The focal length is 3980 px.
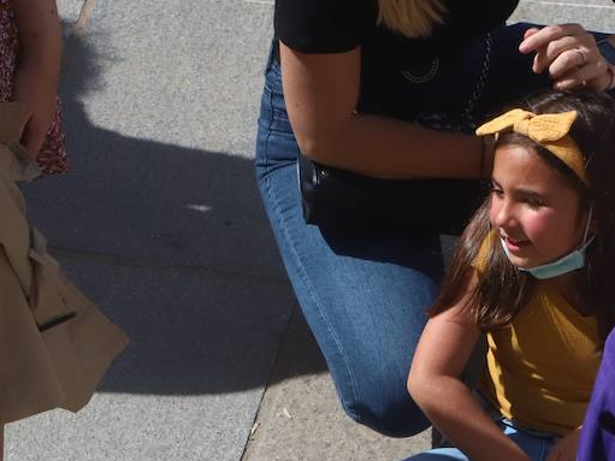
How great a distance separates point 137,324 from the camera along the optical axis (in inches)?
333

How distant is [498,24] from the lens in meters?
7.58

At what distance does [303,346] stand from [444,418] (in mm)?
1612

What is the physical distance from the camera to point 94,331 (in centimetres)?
668

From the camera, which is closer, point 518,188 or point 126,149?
point 518,188

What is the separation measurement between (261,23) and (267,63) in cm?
99

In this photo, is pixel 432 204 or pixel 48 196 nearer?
pixel 432 204

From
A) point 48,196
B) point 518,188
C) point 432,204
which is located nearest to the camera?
point 518,188

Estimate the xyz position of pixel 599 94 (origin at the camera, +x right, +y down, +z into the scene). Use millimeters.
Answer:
(487, -227, 6631)

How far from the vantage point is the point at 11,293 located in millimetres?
6314

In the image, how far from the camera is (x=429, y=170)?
7.40m

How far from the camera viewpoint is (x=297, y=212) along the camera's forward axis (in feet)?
25.5

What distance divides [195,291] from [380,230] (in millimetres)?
1027

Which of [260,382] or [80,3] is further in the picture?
[80,3]

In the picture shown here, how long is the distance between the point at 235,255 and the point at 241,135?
0.52 meters

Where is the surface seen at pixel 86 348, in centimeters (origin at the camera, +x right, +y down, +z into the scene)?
(-37, 20, 665)

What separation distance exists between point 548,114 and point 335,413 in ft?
5.78

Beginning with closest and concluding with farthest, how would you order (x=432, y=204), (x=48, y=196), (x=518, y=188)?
(x=518, y=188), (x=432, y=204), (x=48, y=196)

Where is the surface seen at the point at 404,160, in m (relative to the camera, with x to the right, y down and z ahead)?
(0.18, -0.13, 7.36)

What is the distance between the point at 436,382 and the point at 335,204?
761mm

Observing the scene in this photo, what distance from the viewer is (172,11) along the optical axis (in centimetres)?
971

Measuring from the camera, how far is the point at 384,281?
742 centimetres

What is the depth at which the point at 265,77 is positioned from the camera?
8.33 metres
